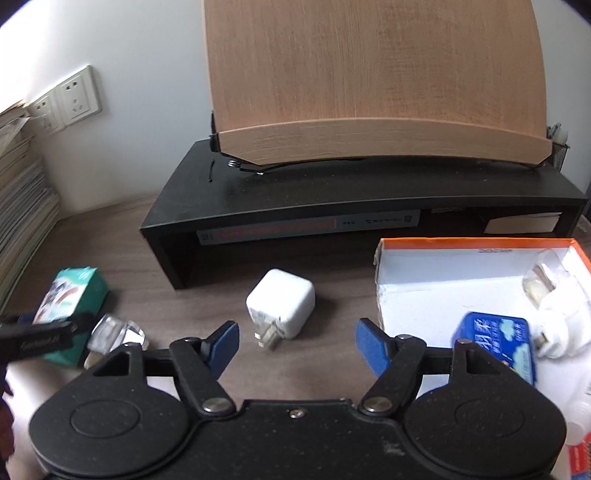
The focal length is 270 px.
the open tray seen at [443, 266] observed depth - 208 mm
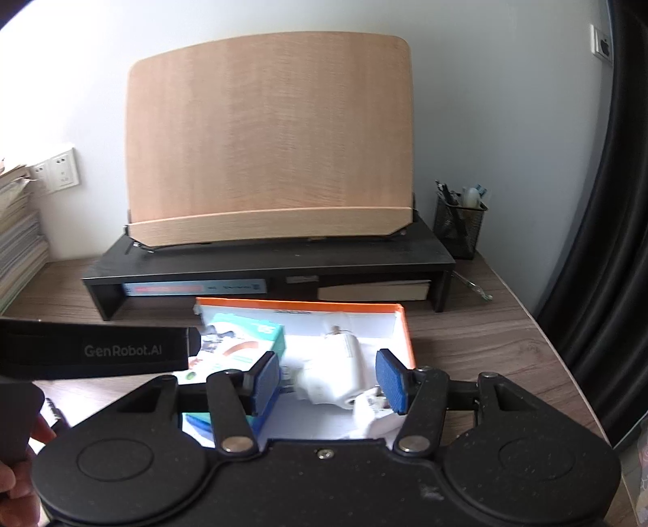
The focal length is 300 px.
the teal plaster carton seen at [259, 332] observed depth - 258 mm
